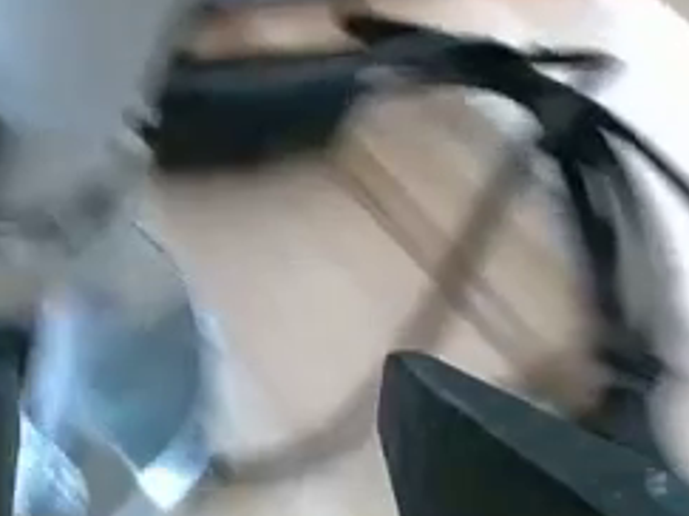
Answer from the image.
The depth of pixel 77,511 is 183 millimetres.
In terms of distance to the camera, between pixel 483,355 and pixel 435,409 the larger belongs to pixel 483,355.
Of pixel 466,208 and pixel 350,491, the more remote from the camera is pixel 466,208.
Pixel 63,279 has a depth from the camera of 137 millimetres.
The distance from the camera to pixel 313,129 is 255 millimetres.
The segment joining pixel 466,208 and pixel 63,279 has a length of 159 millimetres.
